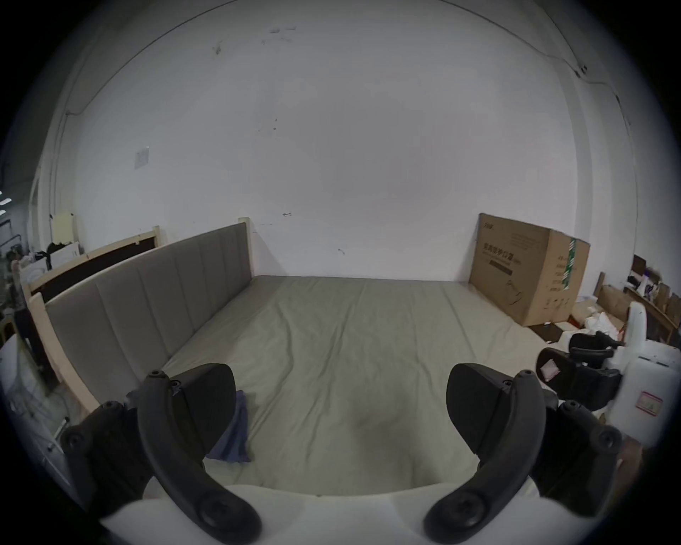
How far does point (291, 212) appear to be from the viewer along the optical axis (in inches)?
45.32

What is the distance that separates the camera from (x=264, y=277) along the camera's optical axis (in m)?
1.244

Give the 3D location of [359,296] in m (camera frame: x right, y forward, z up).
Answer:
(0.096, 1.017, -0.119)

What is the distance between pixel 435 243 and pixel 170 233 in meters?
1.934

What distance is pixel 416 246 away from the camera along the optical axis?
3.945 ft

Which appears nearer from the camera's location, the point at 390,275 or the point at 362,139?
the point at 362,139

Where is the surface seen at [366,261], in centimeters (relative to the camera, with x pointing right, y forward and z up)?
(15.7, 124.6, 7.3)

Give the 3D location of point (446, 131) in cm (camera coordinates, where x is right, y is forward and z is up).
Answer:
(65.1, 93.4, 87.5)

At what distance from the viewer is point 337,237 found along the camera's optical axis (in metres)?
1.201

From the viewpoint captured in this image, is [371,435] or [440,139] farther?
[440,139]

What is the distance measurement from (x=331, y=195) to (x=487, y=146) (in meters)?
1.120

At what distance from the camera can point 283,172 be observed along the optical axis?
1.069m

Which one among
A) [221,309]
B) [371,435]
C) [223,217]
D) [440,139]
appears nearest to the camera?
[371,435]

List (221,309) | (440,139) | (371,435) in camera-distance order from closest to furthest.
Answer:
(371,435)
(221,309)
(440,139)

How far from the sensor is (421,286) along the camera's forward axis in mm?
1161

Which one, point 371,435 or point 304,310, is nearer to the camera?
point 371,435

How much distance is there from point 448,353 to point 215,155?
5.425ft

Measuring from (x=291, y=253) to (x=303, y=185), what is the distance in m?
0.422

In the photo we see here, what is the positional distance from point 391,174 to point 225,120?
3.756ft

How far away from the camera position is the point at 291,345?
0.649 meters

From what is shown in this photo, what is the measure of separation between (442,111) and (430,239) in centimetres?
85.6

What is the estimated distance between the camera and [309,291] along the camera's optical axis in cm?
105.5

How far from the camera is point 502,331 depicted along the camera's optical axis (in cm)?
69.1
